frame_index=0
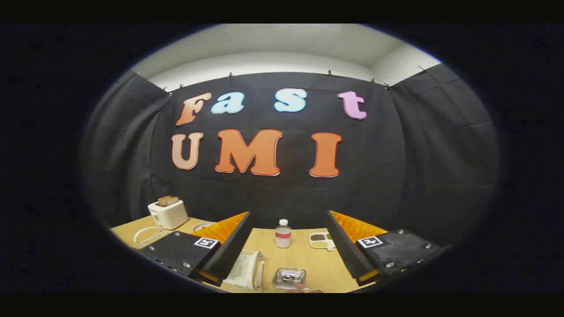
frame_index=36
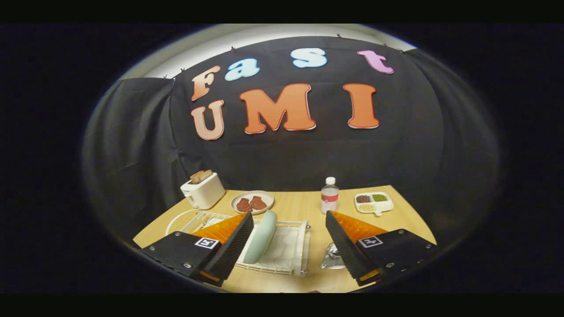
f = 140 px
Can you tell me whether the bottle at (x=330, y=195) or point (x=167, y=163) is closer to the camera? the bottle at (x=330, y=195)
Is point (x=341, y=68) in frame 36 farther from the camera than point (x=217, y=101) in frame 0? nope
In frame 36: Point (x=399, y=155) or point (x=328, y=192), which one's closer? point (x=328, y=192)
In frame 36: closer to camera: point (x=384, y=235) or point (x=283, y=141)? point (x=384, y=235)
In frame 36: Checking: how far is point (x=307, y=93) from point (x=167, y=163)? roughly 99.0 cm
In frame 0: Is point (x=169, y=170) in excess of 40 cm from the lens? yep
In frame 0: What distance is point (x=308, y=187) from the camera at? roughly 67.5 cm
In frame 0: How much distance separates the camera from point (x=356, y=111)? roughly 66.9 cm
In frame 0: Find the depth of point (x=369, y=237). roughly 8.0 cm
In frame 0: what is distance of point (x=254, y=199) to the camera roughly 67.8 cm
